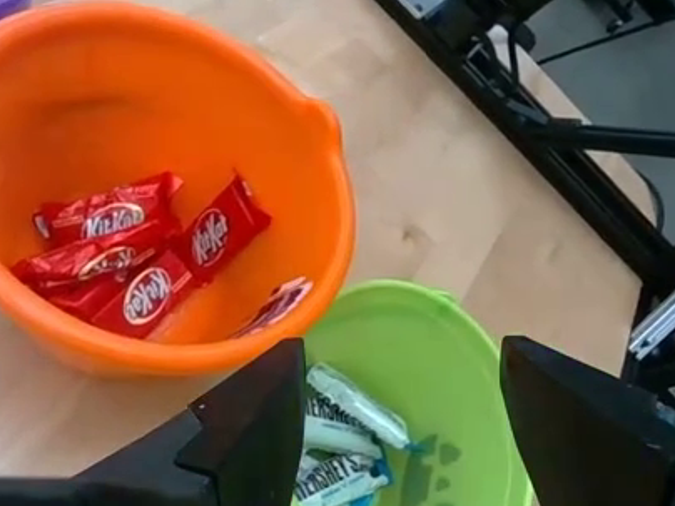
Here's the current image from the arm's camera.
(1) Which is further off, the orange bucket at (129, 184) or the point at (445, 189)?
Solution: the point at (445, 189)
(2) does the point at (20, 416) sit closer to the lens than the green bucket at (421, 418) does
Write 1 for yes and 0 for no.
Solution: 1
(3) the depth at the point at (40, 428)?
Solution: 277 millimeters
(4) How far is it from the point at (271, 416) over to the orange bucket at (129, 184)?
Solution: 278 millimeters
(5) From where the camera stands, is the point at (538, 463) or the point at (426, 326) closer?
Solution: the point at (538, 463)
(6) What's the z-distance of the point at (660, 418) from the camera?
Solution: 68 millimeters
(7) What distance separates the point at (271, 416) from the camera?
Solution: 77 millimeters
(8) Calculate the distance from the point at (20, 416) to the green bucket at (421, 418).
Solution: 223 millimeters
